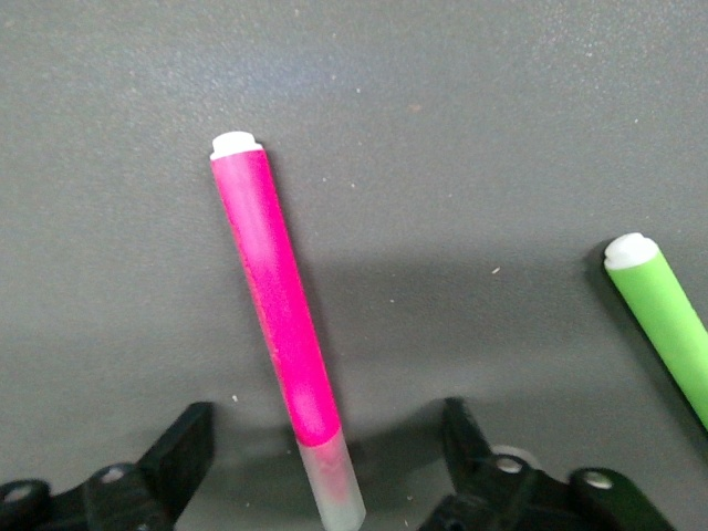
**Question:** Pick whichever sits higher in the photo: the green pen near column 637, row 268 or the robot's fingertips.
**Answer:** The green pen near column 637, row 268 is higher in the photo.

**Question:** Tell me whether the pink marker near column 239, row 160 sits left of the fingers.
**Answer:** yes

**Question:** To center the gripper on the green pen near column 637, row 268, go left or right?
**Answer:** Right, judging by the image.

